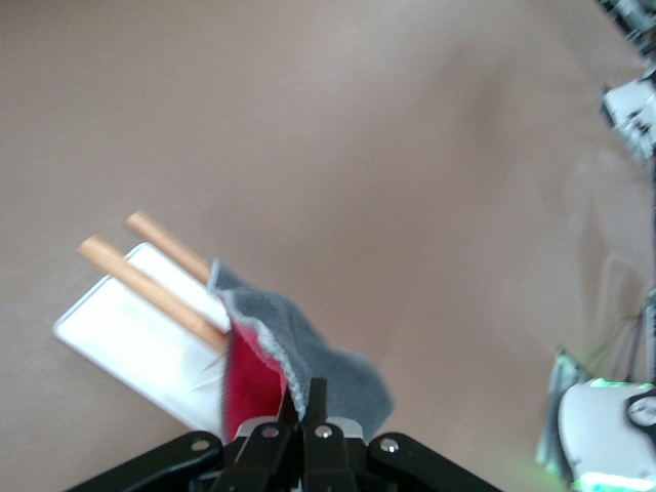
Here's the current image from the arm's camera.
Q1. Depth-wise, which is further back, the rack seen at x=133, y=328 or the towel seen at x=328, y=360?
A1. rack

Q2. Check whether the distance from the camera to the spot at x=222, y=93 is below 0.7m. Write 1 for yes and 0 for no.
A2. 1

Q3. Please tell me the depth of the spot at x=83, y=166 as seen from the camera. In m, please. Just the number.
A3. 0.375

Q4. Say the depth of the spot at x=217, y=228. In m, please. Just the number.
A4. 0.421

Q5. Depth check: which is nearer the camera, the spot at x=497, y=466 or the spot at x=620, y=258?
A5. spot at x=497, y=466

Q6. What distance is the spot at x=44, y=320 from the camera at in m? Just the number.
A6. 0.317

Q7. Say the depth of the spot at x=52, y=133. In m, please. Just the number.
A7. 0.371

